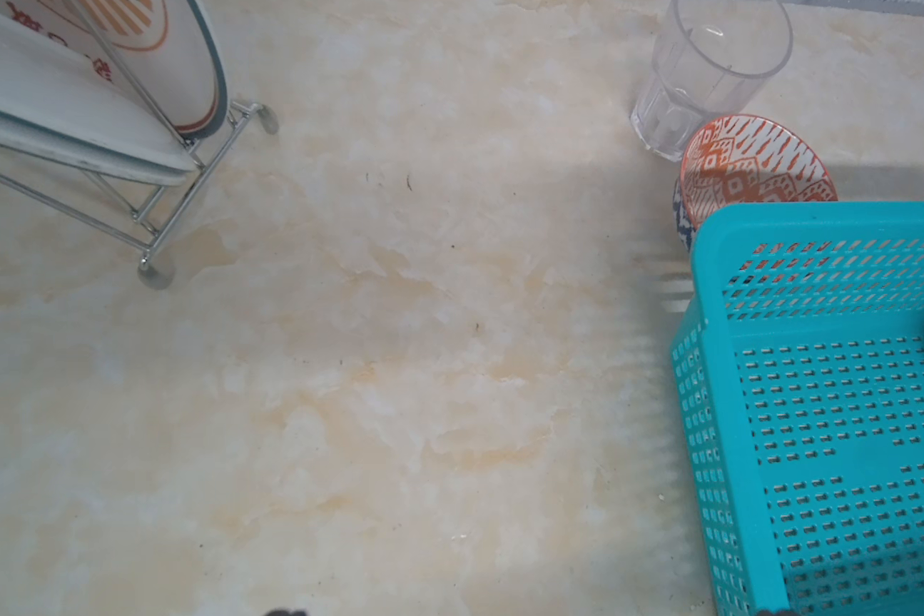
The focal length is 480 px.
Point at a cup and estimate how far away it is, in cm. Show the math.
Location: (697, 69)
Endpoints: (655, 45), (761, 86)
Apparent span = √((761 − 655)² + (86 − 45)²) = 114 px
Actual span ≈ 7.0 cm
Depth = focal length × actual span ÷ apparent span = 480 × 7.0 ÷ 114 = 29.5 cm
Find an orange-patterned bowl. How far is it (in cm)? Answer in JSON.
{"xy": [750, 161], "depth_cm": 33.7}
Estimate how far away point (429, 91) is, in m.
0.349
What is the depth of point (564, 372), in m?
0.314
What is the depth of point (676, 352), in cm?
31.5
